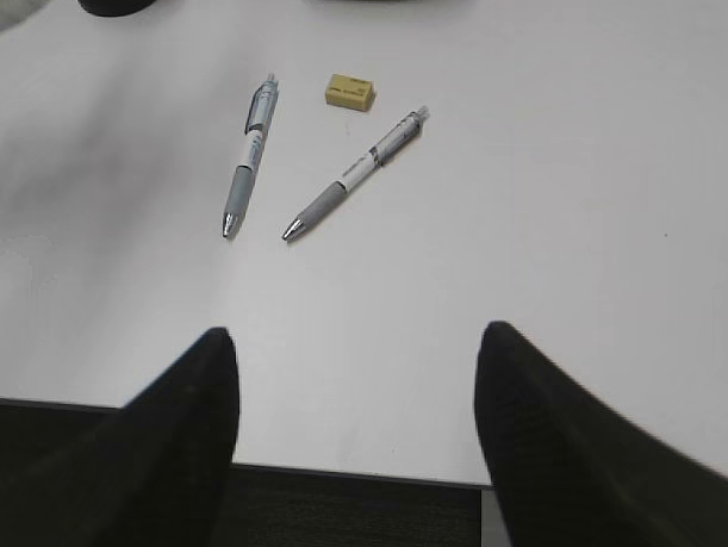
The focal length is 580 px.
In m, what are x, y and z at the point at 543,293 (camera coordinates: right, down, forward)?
(0.109, 0.012, 0.356)

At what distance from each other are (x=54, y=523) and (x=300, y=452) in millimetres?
267

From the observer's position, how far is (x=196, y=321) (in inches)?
14.08

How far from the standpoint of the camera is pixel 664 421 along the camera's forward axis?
318 millimetres

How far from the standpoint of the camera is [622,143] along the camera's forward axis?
0.405 metres

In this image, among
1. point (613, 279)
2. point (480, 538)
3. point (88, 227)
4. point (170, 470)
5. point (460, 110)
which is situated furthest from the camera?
point (480, 538)

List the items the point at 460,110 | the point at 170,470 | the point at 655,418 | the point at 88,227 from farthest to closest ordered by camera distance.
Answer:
the point at 460,110 > the point at 88,227 > the point at 655,418 > the point at 170,470

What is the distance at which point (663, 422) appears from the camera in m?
0.318

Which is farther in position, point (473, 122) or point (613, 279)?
point (473, 122)

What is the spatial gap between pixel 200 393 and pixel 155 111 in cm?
39.6

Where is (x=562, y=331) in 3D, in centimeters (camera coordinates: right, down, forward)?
(11.6, 3.4, 34.4)

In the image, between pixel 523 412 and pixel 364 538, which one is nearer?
pixel 523 412

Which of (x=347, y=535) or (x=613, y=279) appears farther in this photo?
(x=347, y=535)

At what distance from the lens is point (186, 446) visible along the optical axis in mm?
90

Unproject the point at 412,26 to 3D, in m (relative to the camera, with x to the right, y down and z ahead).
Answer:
(0.040, -0.202, 0.472)

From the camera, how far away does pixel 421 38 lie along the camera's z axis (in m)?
0.465

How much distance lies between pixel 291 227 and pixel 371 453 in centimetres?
14.9

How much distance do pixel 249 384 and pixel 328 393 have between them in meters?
0.046

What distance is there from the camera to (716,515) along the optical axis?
62mm

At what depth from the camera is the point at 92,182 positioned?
41.1cm

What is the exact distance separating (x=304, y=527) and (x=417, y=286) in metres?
0.748

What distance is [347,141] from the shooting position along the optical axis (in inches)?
16.48
